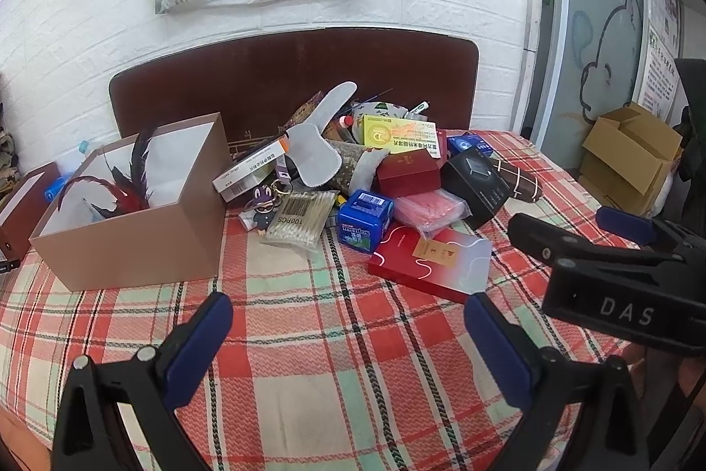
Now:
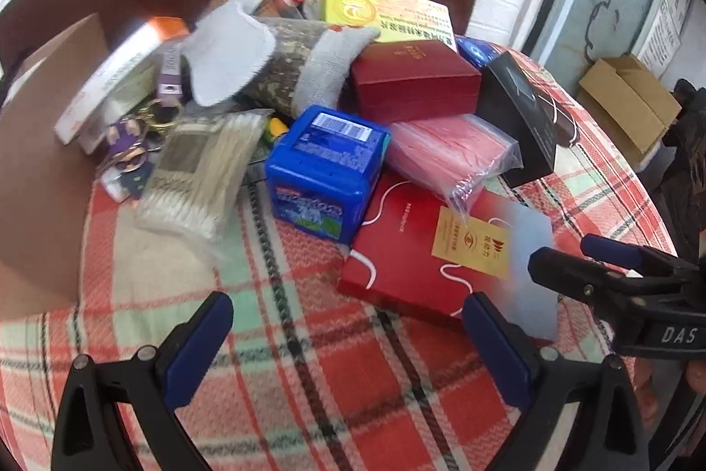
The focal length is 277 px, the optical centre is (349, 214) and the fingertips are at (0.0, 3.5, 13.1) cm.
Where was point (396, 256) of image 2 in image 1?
[395, 255]
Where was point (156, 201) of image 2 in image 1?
[281, 228]
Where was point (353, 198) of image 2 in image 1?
[374, 227]
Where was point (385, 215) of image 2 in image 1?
[391, 239]
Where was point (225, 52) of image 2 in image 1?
[316, 161]
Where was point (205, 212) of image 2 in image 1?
[309, 233]
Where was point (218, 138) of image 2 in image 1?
[314, 202]
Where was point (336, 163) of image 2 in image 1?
[367, 213]
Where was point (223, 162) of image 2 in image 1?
[317, 213]
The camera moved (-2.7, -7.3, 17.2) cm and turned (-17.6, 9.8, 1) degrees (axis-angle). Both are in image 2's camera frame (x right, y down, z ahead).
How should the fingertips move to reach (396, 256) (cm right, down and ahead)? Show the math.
Same point in image 1: (395, 255)
Lens distortion: small
With the camera's turn undone = (395, 255) rotated by (17.6, -9.8, -1) degrees = (347, 169)
Parallax in y = 169 − 256 = -87 px
Pixels from centre = 169 − 214 = -45 px
Depth = (focal length × move down − pixels from centre × move ahead) / parallax = (277 × (-7.3) − (-45) × 17.2) / (-87) = (-2022.1 − (-774)) / (-87) = -1248.1 / (-87) = 14.3 cm
Right of the camera = (x − centre x) × depth / focal length = (396 − 349) × 14.3 / 277 = 2.4 cm
Down from the camera = (y − centre y) × depth / focal length = (256 − 214) × 14.3 / 277 = 2.2 cm
From the fingertips = (right, down, depth) − fingertips = (2.4, 2.2, 14.3) − (0.0, 3.5, 13.1) = (2.4, -1.3, 1.2) cm
Between the fingers? no
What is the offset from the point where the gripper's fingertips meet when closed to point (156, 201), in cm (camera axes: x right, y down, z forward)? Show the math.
Same point in image 1: (281, 228)
Lens distortion: too large to triangulate
Estimated depth ≈ 13.2 cm
Right of the camera ≈ -11.2 cm
Down from the camera ≈ -0.7 cm
From the fingertips = (right, down, depth) − fingertips = (-11.2, -0.7, 13.2) − (0.0, 3.5, 13.1) = (-11.2, -4.2, 0.1) cm
Between the fingers? no
